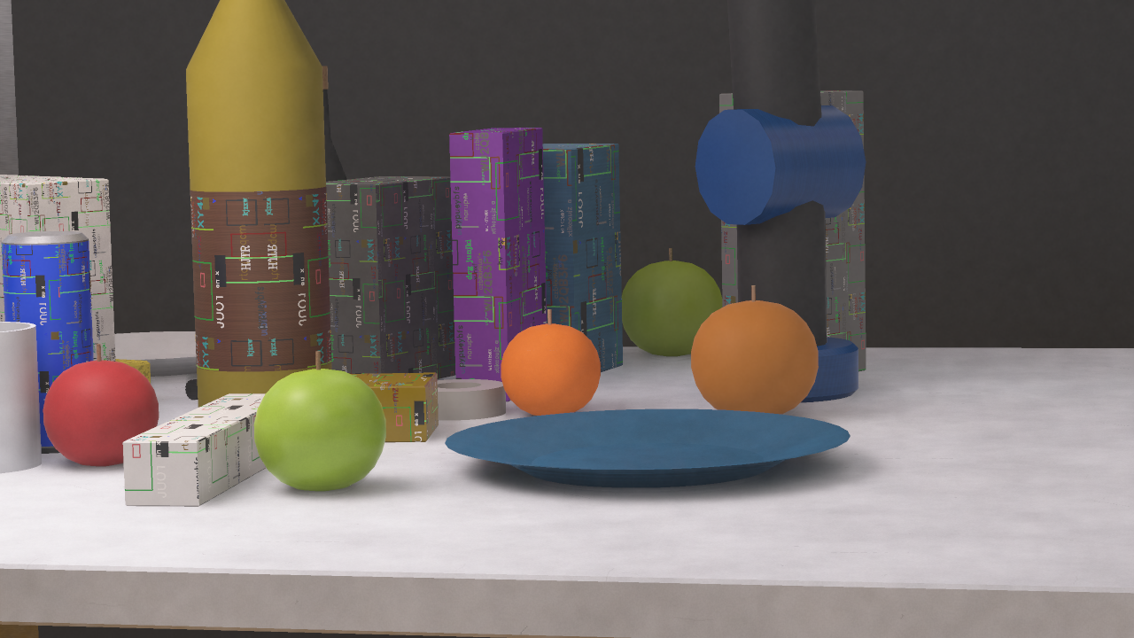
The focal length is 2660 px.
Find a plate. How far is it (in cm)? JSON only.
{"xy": [648, 445], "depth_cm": 159.1}
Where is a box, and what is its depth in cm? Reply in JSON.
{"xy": [391, 275], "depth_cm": 189.8}
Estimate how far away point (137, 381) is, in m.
1.57
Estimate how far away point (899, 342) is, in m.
2.23
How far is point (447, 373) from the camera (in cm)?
196.7
